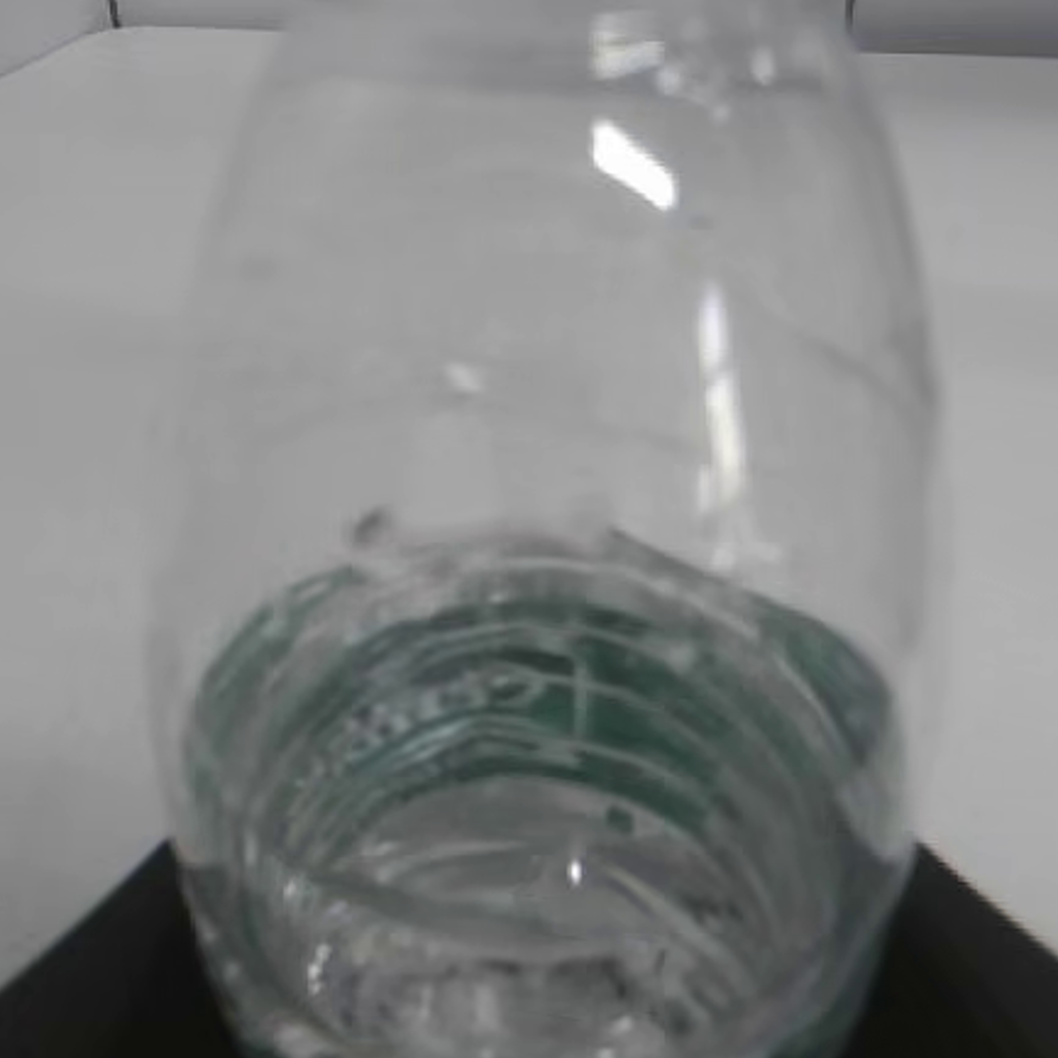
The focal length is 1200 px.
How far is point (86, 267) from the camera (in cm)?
41.3
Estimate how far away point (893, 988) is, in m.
0.10
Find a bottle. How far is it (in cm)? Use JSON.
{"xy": [521, 299], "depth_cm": 36.7}
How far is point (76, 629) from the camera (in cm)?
25.6
